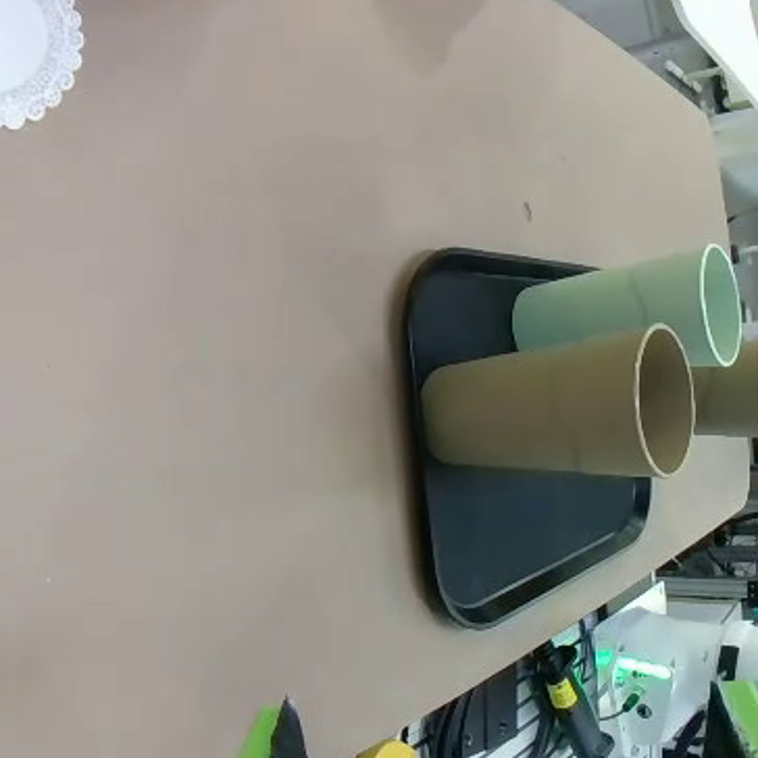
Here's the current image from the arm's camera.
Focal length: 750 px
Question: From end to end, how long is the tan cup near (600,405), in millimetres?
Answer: 166 mm

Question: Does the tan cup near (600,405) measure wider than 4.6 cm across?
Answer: yes

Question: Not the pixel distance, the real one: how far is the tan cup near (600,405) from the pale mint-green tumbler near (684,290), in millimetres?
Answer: 137 mm

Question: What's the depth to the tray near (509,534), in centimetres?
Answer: 56.3 cm

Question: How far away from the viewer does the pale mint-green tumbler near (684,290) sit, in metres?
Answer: 0.478 m

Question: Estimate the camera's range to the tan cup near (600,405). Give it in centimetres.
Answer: 39.2 cm

